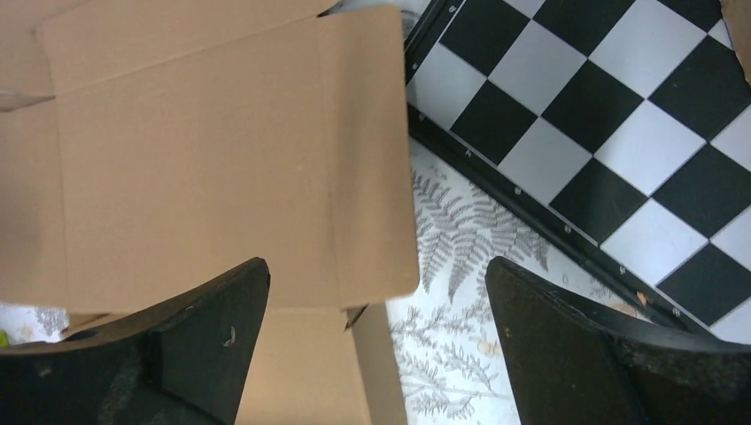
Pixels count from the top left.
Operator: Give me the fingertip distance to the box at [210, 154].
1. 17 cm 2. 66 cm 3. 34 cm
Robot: 1
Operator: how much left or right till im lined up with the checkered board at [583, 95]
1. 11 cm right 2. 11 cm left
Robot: 1
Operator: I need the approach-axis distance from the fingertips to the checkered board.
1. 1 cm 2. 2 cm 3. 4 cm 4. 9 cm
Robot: 4
